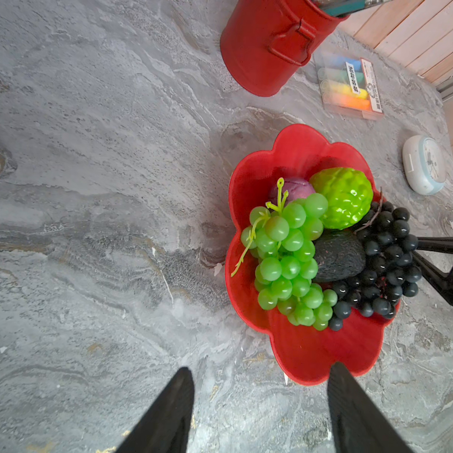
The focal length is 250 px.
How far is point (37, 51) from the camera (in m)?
0.204
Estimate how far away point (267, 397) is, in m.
0.262
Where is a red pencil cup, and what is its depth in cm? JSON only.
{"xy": [273, 32], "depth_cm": 24.1}
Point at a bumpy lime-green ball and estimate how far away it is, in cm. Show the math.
Position in the image: (344, 184)
Edge pixels: (335, 167), (352, 224)
Span in pixels = sqrt((352 - 335)^2 + (224 - 167)^2) = 59 px
Actual span ≈ 6.2 cm
Depth = focal length * actual span / span in pixels = 250 * 6.2 / 59 = 26.3 cm
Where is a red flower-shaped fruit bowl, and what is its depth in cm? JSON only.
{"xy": [306, 350], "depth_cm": 26.0}
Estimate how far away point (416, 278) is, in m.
0.284
